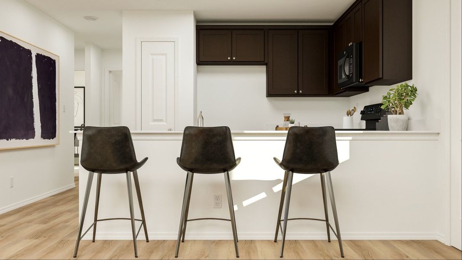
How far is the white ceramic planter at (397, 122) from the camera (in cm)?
290.4
